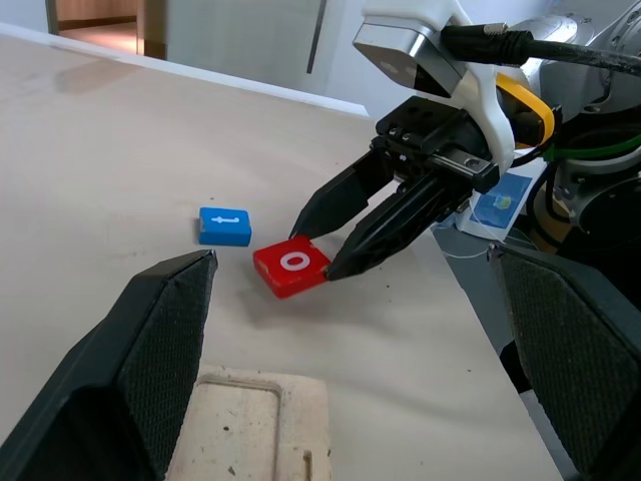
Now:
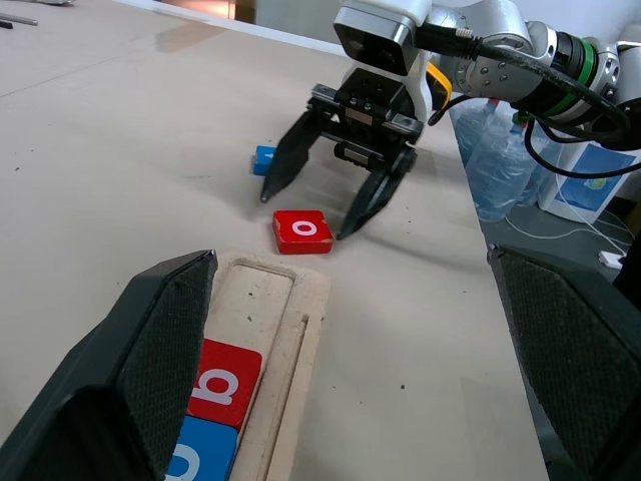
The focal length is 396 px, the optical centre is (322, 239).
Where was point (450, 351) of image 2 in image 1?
[479, 458]
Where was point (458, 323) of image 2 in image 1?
[474, 414]
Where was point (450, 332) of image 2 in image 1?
[470, 429]
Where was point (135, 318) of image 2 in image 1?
on the gripper
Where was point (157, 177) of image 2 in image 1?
[73, 262]
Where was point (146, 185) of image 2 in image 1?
[58, 276]
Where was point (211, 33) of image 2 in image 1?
[124, 72]
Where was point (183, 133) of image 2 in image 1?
[103, 196]
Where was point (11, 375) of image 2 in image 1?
out of view
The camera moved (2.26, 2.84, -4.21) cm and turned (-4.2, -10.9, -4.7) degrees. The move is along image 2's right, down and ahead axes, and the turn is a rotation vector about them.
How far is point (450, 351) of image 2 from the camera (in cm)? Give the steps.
Same point in image 1: (479, 458)
Lens distortion: small
Corrected for the turn = (479, 458) rotated by (4.2, 10.9, 4.7) degrees = (546, 456)
Shift in y = 456 - 351 = 105 px
Pixels from centre = 456 - 239 = 217 px
Depth = (focal length · move down - pixels from centre · move ahead) / shift = (396 · 2.84 - 217 · (-4.21)) / 105 = (1124.64 - (-913.57)) / 105 = 2038.21 / 105 = 19.4 cm
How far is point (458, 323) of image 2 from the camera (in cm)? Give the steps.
Same point in image 1: (474, 414)
Lens distortion: small
Corrected for the turn = (474, 414) rotated by (4.2, 10.9, 4.7) degrees = (546, 410)
Shift in x = 546 - 458 = 88 px
Pixels from centre = 546 - 322 = 224 px
Depth = (focal length · move right - pixels from centre · move ahead) / shift = (396 · 2.26 - 224 · (-4.21)) / 88 = (894.96 - (-943.04)) / 88 = 1838 / 88 = 20.9 cm
